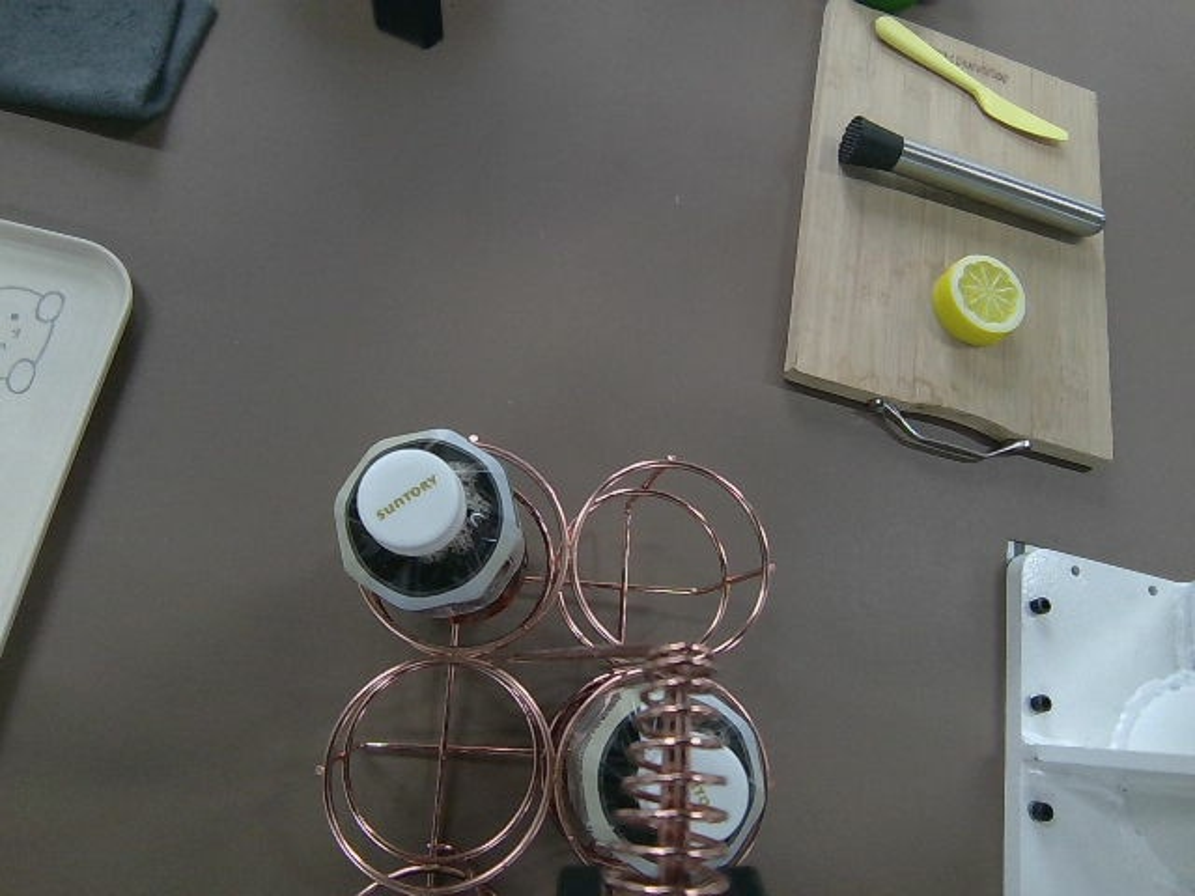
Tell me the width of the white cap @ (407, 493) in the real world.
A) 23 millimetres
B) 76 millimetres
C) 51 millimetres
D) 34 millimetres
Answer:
D
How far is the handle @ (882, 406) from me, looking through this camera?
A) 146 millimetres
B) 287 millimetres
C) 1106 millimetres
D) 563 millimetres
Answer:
D
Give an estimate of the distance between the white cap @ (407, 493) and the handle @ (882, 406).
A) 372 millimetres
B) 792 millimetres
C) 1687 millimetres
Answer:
A
